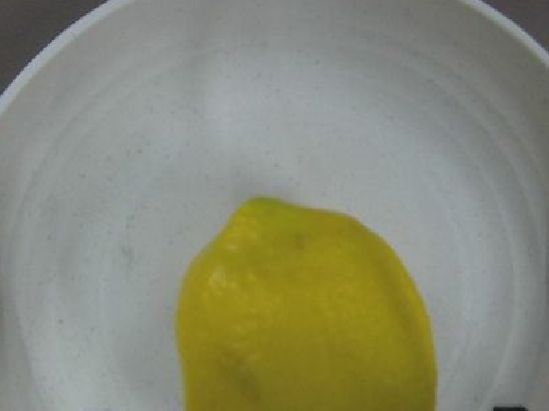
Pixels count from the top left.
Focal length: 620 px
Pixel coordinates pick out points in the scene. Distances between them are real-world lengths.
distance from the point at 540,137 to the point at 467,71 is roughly 0.029m
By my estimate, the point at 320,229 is 0.143m from the camera.
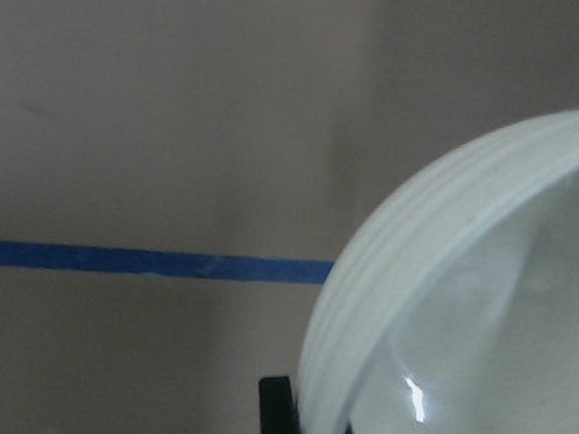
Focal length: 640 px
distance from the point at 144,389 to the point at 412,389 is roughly 0.100m
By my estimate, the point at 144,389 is 0.237m from the camera.
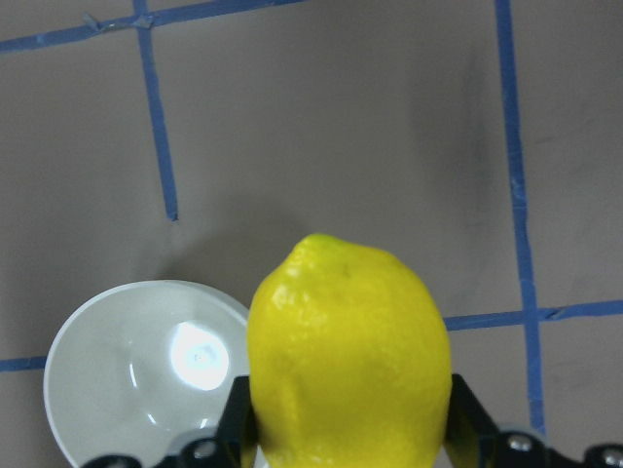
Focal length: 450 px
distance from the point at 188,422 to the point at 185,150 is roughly 0.205m
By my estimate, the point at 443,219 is 0.313m from the camera.
